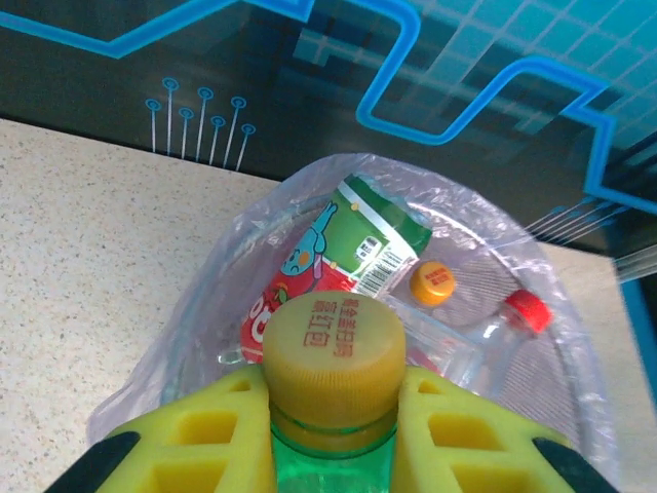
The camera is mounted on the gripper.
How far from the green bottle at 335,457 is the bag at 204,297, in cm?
13.2 centimeters
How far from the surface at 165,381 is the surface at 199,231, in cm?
35.0 centimeters
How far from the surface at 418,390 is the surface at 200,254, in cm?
45.1 centimeters
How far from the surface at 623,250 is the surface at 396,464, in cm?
88.8 centimeters
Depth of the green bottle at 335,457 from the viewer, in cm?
7.7 centimeters
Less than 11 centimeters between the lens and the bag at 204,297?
No
